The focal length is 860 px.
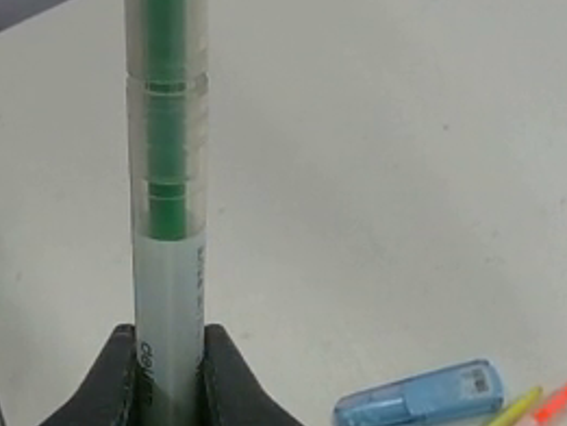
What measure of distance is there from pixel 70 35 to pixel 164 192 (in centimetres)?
59.7

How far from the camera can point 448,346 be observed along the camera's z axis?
0.473 meters

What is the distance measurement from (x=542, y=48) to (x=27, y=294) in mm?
374

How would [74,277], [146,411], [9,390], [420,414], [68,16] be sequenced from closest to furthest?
1. [146,411]
2. [420,414]
3. [9,390]
4. [74,277]
5. [68,16]

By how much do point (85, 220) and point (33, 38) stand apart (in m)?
0.199

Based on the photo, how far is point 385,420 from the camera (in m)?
0.442

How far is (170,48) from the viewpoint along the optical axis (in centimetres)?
9.8

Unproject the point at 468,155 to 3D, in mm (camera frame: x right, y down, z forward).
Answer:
(112, -35, 545)

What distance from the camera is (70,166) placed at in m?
0.585

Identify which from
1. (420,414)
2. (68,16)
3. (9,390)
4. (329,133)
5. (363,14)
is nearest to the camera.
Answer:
(420,414)

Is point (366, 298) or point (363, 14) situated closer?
point (366, 298)

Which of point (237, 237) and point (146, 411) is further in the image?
point (237, 237)

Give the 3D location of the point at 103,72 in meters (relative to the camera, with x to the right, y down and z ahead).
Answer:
(-0.136, -0.106, 0.635)

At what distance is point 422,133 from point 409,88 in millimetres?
41

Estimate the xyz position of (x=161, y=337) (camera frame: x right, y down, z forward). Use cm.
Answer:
(-1.7, 1.7, 11.8)

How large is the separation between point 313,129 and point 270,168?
42mm

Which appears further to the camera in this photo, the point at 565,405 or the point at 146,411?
the point at 565,405

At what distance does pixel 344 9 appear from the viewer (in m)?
0.638

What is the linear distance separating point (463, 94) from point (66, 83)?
0.288 meters

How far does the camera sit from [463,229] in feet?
1.691

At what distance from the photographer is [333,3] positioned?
0.643 meters

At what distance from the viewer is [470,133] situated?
0.556 m

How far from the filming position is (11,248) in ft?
1.805
